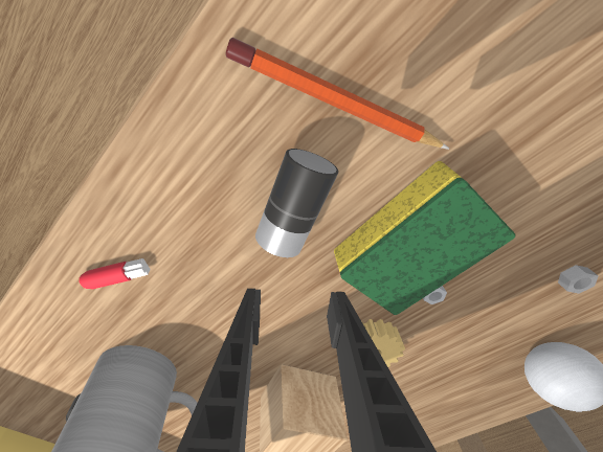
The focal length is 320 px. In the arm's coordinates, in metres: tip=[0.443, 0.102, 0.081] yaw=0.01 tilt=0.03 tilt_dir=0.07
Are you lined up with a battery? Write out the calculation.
Battery: at (294, 202)
Where the gripper would land: (286, 209)
Offset right in the image ≈ 0.005 m
Offset up in the image ≈ 0.005 m
Image right, in the arm's axes = (cos(yaw), sin(yaw)) = (cos(0.01), sin(0.01)) = (1.000, 0.010)
Image up, in the arm's axes = (-sin(yaw), cos(yaw)) = (-0.010, 1.000)
Move = offset right · image right + offset up · image up = 0.005 · (1.000, 0.010) + 0.005 · (-0.010, 1.000) = (0.005, 0.005) m
Goal = tip + move = (0.443, 0.102) + (0.005, 0.005) = (0.448, 0.107) m
Length of the move = √(0.005² + 0.005²) = 0.007 m
Lined up (within 0.02 m)? 0.007 < 0.02, so yes
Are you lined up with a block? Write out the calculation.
Block: at (300, 416)
Where the gripper would land: (286, 209)
Offset right in the image ≈ 0.024 m
Offset up in the image ≈ -0.202 m
Image right, in the arm's axes = (cos(yaw), sin(yaw)) = (cos(0.01), sin(0.01)) = (1.000, 0.010)
Image up, in the arm's axes = (-sin(yaw), cos(yaw)) = (-0.010, 1.000)
Move = offset right · image right + offset up · image up = 0.024 · (1.000, 0.010) + (-0.202) · (-0.010, 1.000) = (0.026, -0.202) m
Goal = tip + move = (0.443, 0.102) + (0.026, -0.202) = (0.469, -0.100) m
Length of the move = √(0.026² + (-0.202)²) = 0.204 m
Lined up (within 0.02 m)? 0.204 ≥ 0.02, so no
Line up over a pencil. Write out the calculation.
Pencil: at (328, 92)
Where the gripper would land: (286, 209)
Offset right in the image ≈ 0.021 m
Offset up in the image ≈ 0.060 m
Image right, in the arm's axes = (cos(yaw), sin(yaw)) = (cos(0.01), sin(0.01)) = (1.000, 0.010)
Image up, in the arm's axes = (-sin(yaw), cos(yaw)) = (-0.010, 1.000)
Move = offset right · image right + offset up · image up = 0.021 · (1.000, 0.010) + 0.060 · (-0.010, 1.000) = (0.020, 0.060) m
Goal = tip + move = (0.443, 0.102) + (0.020, 0.060) = (0.463, 0.162) m
Length of the move = √(0.020² + 0.060²) = 0.063 m
Lined up before moving (within 0.02 m)? 0.063 ≥ 0.02, so no
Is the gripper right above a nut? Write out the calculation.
Nut: at (436, 296)
Where the gripper would land: (286, 209)
Offset right in the image ≈ 0.131 m
Offset up in the image ≈ -0.094 m
Image right, in the arm's axes = (cos(yaw), sin(yaw)) = (cos(0.01), sin(0.01)) = (1.000, 0.010)
Image up, in the arm's axes = (-sin(yaw), cos(yaw)) = (-0.010, 1.000)
Move = offset right · image right + offset up · image up = 0.131 · (1.000, 0.010) + (-0.094) · (-0.010, 1.000) = (0.132, -0.093) m
Goal = tip + move = (0.443, 0.102) + (0.132, -0.093) = (0.575, 0.009) m
Length of the move = √(0.132² + (-0.093)²) = 0.161 m
Lined up (within 0.02 m)? 0.161 ≥ 0.02, so no
